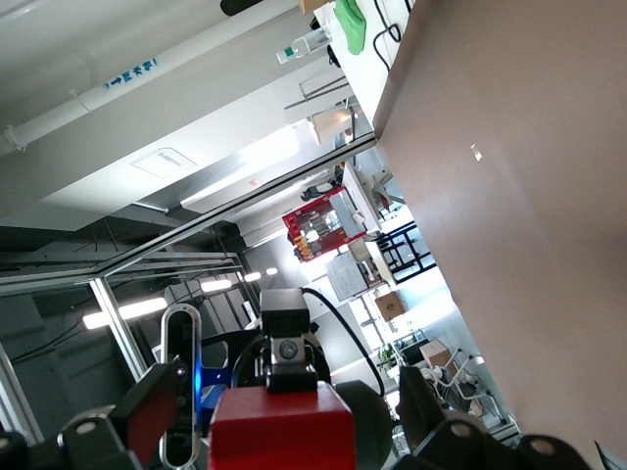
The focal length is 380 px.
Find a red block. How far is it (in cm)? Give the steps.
Location: (262, 430)
Opposite edges: (211, 425), (353, 425)
Apparent size = 353 − 211 = 142 px
Real size ≈ 6.1 cm
Distance = focal length × real size ÷ apparent size = 380 × 6.1 ÷ 142 = 16.3 cm
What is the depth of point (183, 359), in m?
0.314
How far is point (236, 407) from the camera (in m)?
0.173
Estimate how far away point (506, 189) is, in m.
0.657
